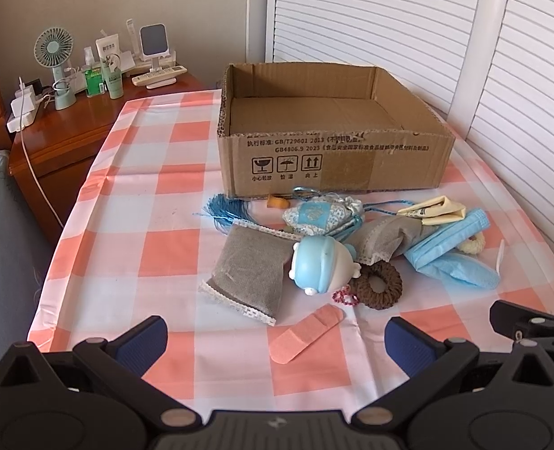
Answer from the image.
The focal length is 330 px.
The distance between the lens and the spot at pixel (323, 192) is 350 millimetres.
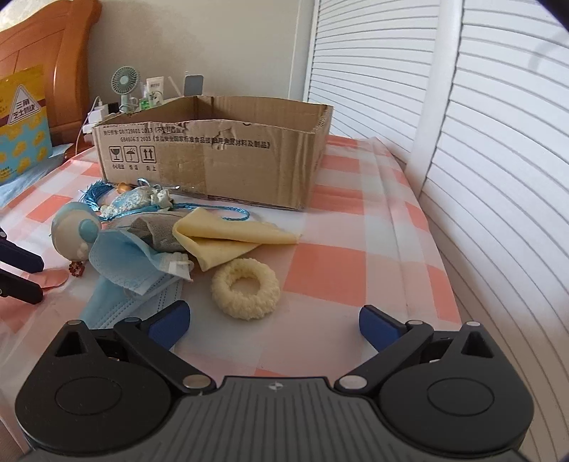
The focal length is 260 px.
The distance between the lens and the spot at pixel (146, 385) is 50 millimetres.
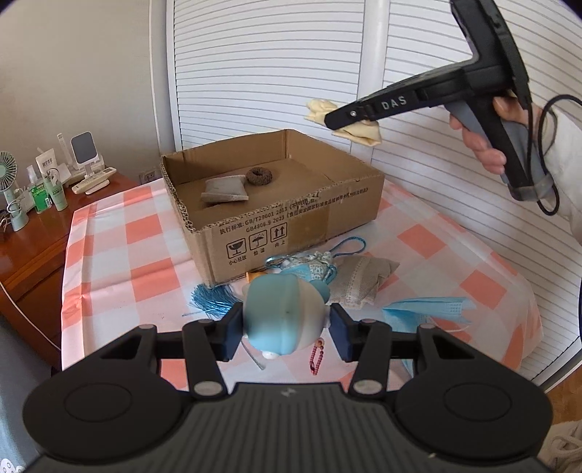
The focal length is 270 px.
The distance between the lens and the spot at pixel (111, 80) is 655 millimetres.
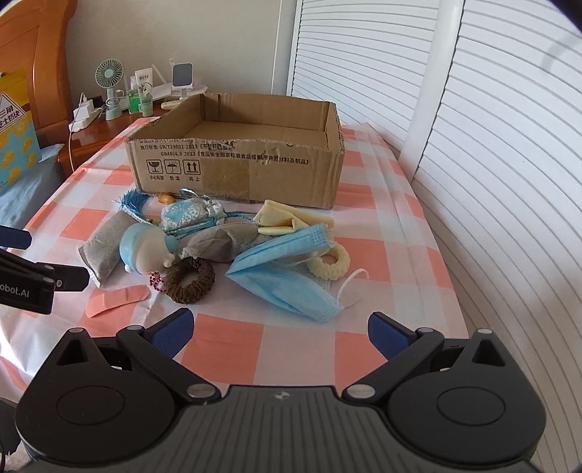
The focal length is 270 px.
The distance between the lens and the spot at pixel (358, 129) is 520 millimetres.
